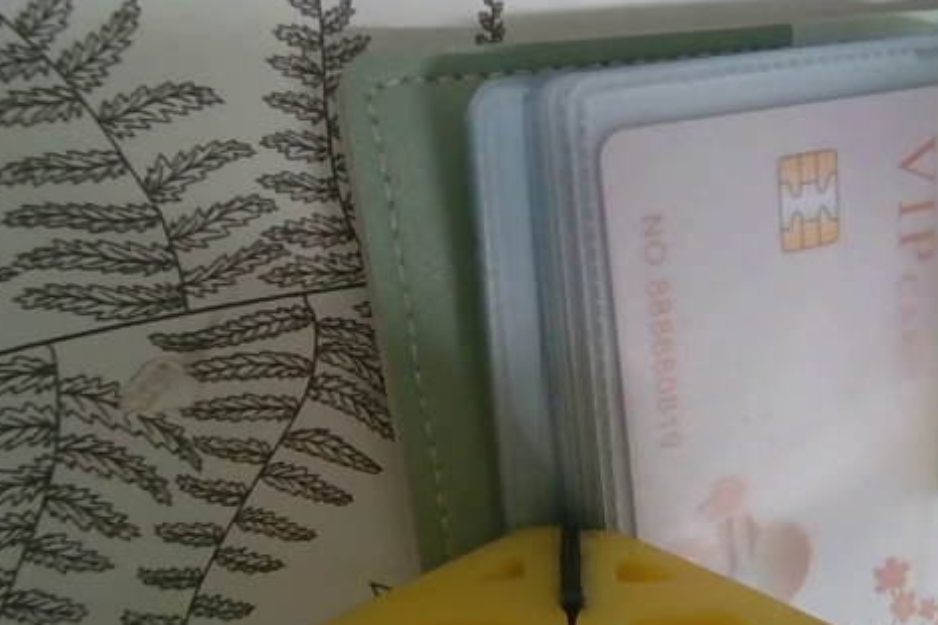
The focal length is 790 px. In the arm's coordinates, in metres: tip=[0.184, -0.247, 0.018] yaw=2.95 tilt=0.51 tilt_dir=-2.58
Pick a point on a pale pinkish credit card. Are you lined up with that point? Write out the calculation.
Pale pinkish credit card: pixel (790, 322)
Going straight down, the gripper lands at: (547, 544)
Error right in the picture ≈ 0.026 m
Error up in the picture ≈ 0.029 m
Picture right, in the arm's axes = (cos(yaw), sin(yaw)) = (cos(2.95), sin(2.95)) = (-0.982, 0.190)
Picture up, in the arm's axes = (-sin(yaw), cos(yaw)) = (-0.190, -0.982)
Move = error right × picture right + error up × picture up = 0.026 × (-0.982, 0.190) + 0.029 × (-0.190, -0.982) = (-0.031, -0.024) m
New position = tip + move = (0.184, -0.247) + (-0.031, -0.024) = (0.153, -0.271) m
Distance to move = √((-0.031)² + (-0.024)²) = 0.039 m
Lined up (within 0.02 m)? 0.039 ≥ 0.02, so no
